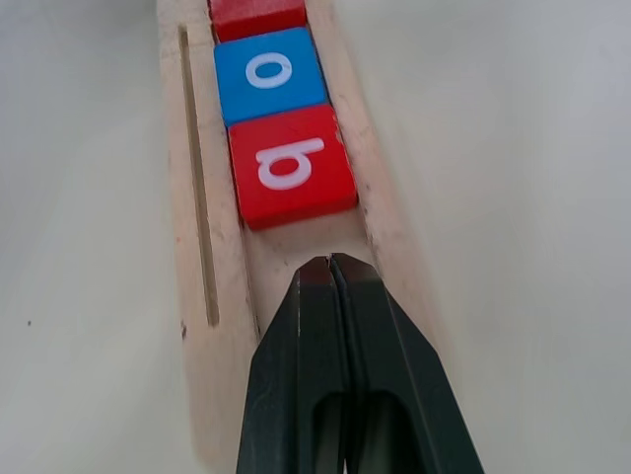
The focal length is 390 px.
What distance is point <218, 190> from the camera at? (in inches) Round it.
4 inches.
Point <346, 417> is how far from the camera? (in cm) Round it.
Somewhere near 6 centimetres.
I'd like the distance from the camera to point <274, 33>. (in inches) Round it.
Depth: 5 inches.
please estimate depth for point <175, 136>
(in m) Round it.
Roughly 0.11 metres.
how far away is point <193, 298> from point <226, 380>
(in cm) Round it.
The distance is about 2 centimetres.
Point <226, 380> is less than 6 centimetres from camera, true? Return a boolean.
False
